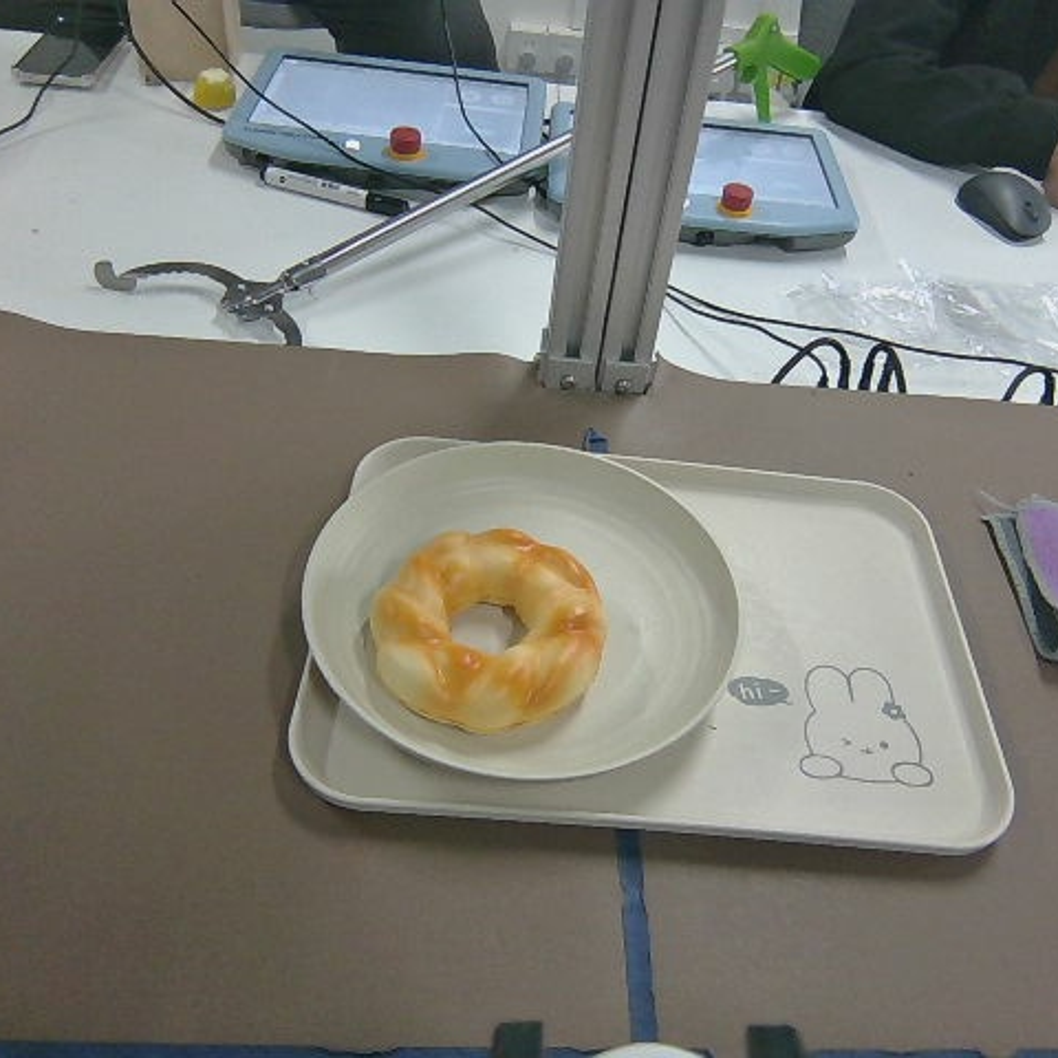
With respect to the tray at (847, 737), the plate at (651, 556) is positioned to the left in the frame.
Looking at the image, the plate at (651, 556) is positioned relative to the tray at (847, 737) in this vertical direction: up.
